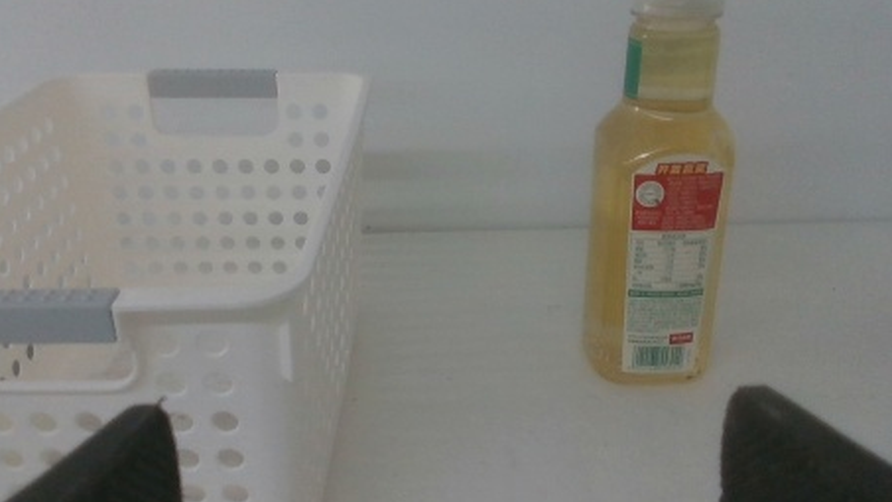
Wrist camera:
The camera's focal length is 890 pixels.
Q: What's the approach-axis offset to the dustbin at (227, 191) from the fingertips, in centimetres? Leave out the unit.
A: 39.5
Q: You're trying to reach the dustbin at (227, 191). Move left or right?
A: left
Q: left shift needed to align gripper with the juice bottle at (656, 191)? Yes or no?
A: No
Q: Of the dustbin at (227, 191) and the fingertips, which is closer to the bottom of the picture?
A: The fingertips
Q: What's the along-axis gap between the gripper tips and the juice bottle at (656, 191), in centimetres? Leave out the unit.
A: 28.8
